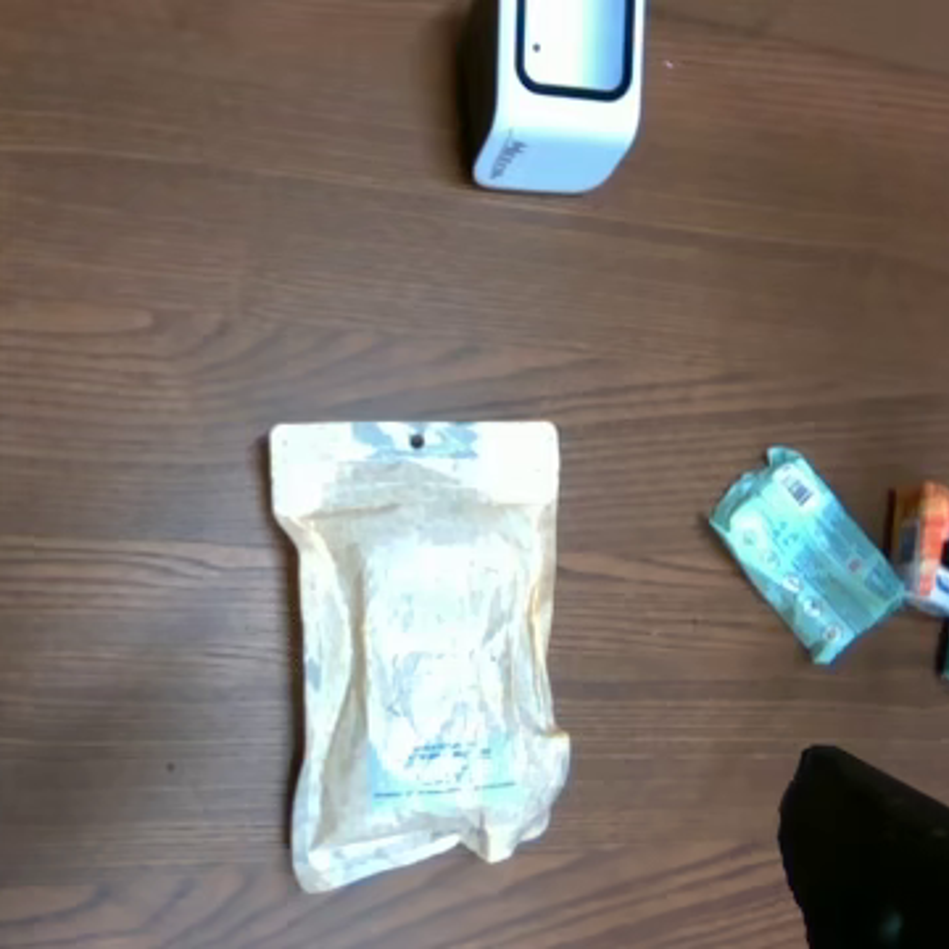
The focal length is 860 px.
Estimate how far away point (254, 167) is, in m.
0.486
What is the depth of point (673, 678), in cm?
49.9
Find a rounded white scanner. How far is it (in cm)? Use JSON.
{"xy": [549, 64], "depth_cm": 46.8}
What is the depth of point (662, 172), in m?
0.562
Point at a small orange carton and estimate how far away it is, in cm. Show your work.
Position in the image: (937, 515)
Edge pixels: (933, 612), (937, 486)
Apparent size = √((937 - 933)² + (612 - 486)²) = 126 px
Real size ≈ 8.0 cm
Depth = focal length · real size / apparent size = 860 · 8.0 / 126 = 54.6 cm
